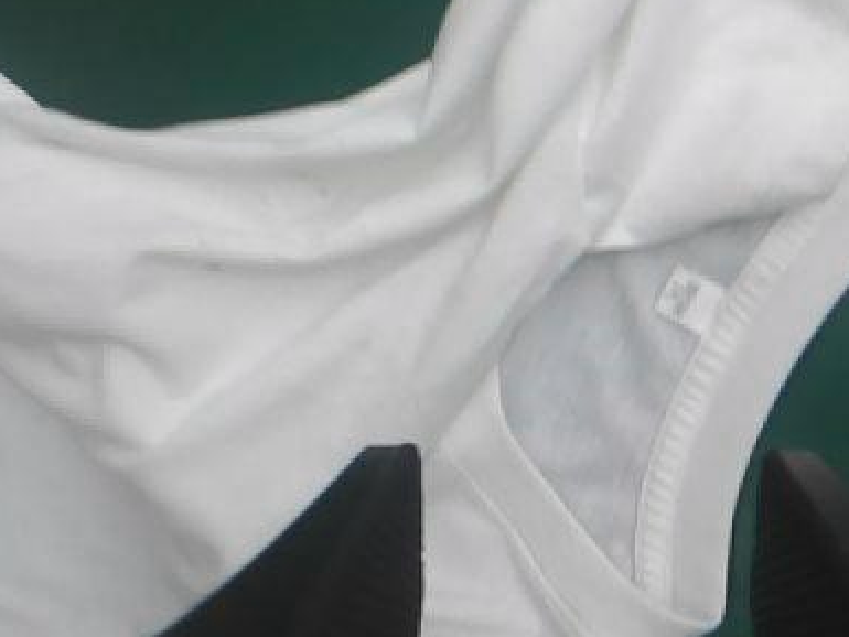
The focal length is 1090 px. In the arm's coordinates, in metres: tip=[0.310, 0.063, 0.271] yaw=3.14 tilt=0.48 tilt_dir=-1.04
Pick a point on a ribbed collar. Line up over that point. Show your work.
Ribbed collar: pixel (722, 411)
Where the gripper would land: (749, 391)
Gap right in the picture ≈ -0.007 m
Gap up in the picture ≈ -0.005 m
Picture right, in the arm's axes = (cos(yaw), sin(yaw)) = (cos(3.14), sin(3.14)) = (-1.000, 0.002)
Picture up, in the arm's axes = (-sin(yaw), cos(yaw)) = (-0.002, -1.000)
Move = gap right × picture right + gap up × picture up = -0.007 × (-1.000, 0.002) + (-0.005) × (-0.002, -1.000) = (0.007, 0.005) m
Goal = tip + move = (0.310, 0.063) + (0.007, 0.005) = (0.317, 0.068) m
Distance to move = √(0.007² + 0.005²) = 0.009 m
Lined up before the move (within 0.02 m)? 0.009 < 0.02, so yes
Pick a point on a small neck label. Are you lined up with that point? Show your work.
Small neck label: pixel (689, 294)
Where the gripper would land: (749, 391)
Gap right in the picture ≈ -0.017 m
Gap up in the picture ≈ 0.027 m
Picture right, in the arm's axes = (cos(yaw), sin(yaw)) = (cos(3.14), sin(3.14)) = (-1.000, 0.002)
Picture up, in the arm's axes = (-sin(yaw), cos(yaw)) = (-0.002, -1.000)
Move = gap right × picture right + gap up × picture up = -0.017 × (-1.000, 0.002) + 0.027 × (-0.002, -1.000) = (0.017, -0.027) m
Goal = tip + move = (0.310, 0.063) + (0.017, -0.027) = (0.327, 0.036) m
Distance to move = √(0.017² + (-0.027)²) = 0.032 m
Lined up (within 0.02 m)? 0.032 ≥ 0.02, so no
